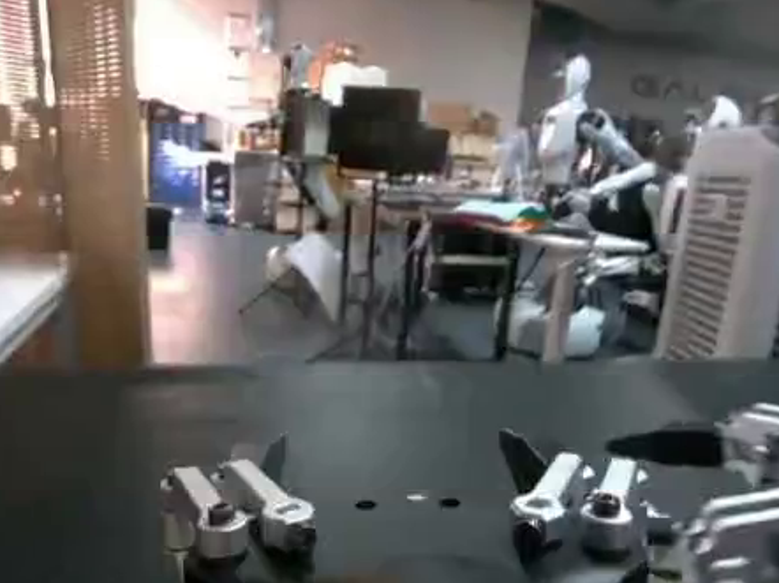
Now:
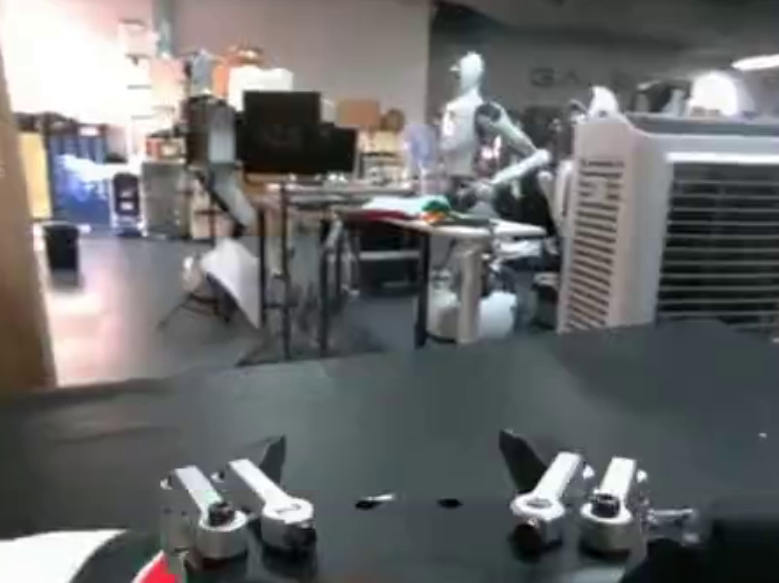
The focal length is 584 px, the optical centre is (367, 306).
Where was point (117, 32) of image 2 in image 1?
[222, 25]
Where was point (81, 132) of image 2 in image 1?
[182, 120]
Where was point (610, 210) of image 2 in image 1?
[730, 230]
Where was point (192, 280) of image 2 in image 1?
[276, 270]
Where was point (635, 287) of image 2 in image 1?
[752, 316]
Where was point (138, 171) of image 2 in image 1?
[231, 160]
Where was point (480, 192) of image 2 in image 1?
[574, 203]
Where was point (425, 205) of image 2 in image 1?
[521, 211]
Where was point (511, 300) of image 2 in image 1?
[599, 317]
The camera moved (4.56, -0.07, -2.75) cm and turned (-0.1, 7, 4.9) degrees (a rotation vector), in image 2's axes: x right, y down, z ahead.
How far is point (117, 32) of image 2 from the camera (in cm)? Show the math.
In image 1: (222, 25)
Lens distortion: small
With the camera's turn undone = (222, 25) rotated by (0.1, -7, -4.9) degrees = (118, 29)
Parallax in y = 29 - 32 = -3 px, too small to triangulate
Depth ≈ 612.1 cm
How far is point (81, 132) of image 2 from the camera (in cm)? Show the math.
In image 1: (182, 120)
Lens distortion: small
With the camera's turn undone = (182, 120) rotated by (0.1, -7, -4.9) degrees = (83, 130)
Parallax in x = 83 - 81 = 2 px, too small to triangulate
Depth ≈ 623.1 cm
